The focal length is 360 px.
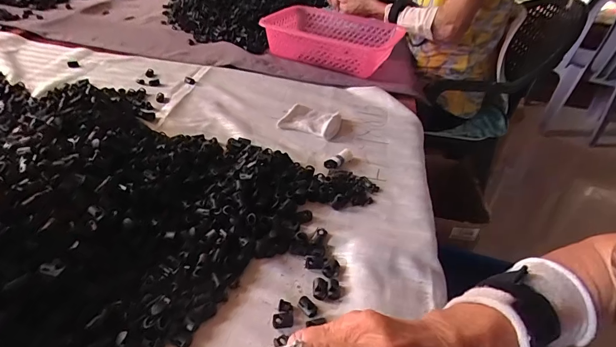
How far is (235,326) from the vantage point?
1.113ft

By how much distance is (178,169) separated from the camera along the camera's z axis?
18.15 inches

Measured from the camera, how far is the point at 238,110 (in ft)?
2.068

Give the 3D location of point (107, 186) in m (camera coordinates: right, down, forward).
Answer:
(-0.221, 0.015, 0.396)

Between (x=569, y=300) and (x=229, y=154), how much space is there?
0.414 metres

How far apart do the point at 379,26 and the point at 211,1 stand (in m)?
0.448

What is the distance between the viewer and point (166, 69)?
721mm

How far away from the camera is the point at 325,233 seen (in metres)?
0.418

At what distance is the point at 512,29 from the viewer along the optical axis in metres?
0.694

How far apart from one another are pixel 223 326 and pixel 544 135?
1317mm

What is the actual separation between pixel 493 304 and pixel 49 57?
886mm

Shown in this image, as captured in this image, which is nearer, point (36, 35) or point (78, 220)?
point (78, 220)

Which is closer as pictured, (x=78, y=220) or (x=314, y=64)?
(x=78, y=220)

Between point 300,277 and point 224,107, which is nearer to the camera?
point 300,277

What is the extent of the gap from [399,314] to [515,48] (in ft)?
2.120

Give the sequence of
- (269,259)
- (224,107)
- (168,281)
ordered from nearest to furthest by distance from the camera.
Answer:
(168,281)
(269,259)
(224,107)

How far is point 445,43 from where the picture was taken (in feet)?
2.219

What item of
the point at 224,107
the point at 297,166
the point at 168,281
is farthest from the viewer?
the point at 224,107

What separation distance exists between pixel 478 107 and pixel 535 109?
642 mm

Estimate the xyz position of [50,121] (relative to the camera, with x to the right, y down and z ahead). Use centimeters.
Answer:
(-33.1, -6.7, 46.0)

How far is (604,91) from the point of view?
4.049ft

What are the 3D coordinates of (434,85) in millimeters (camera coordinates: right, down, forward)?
(252, -177, 725)

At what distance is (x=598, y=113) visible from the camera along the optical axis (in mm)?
1310
